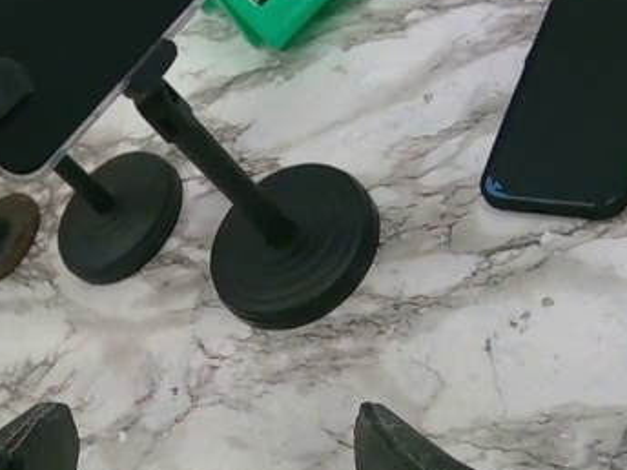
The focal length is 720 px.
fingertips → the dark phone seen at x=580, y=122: 31.8 cm
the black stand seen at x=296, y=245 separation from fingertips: 29.4 cm
